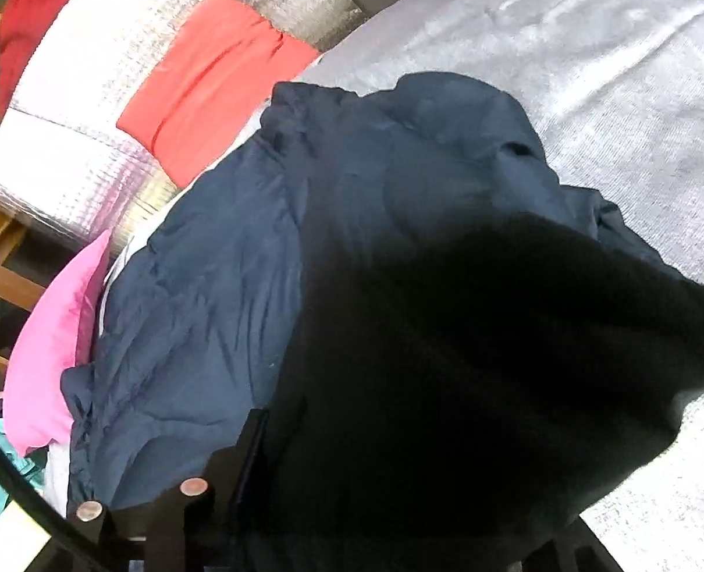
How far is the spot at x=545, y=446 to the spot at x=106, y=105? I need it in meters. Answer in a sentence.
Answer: As the crow flies, the spot at x=545, y=446 to the spot at x=106, y=105 is 0.982 metres.
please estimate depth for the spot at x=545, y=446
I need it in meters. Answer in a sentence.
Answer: Along the camera's viewing axis, the spot at x=545, y=446 is 0.062 metres out.
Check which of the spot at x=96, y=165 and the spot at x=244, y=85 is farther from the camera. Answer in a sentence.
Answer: In terms of distance to the camera, between the spot at x=96, y=165 and the spot at x=244, y=85 the larger belongs to the spot at x=96, y=165.
